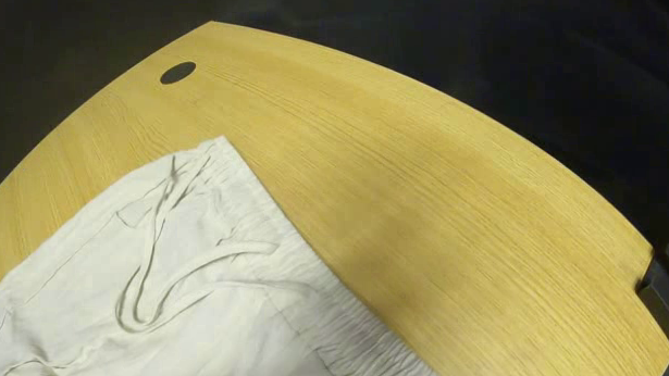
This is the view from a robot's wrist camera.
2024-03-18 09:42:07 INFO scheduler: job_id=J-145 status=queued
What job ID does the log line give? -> The job ID in the log line is J-145.
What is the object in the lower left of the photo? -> It is a pale garment with a gathered waistband and a drawstring.
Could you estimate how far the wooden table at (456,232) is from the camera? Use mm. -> Roughly 225 mm.
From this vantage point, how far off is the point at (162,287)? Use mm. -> Roughly 223 mm.
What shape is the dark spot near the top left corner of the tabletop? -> The dark spot looks oval.
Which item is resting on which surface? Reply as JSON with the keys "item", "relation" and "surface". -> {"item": "garment", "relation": "on", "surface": "table"}
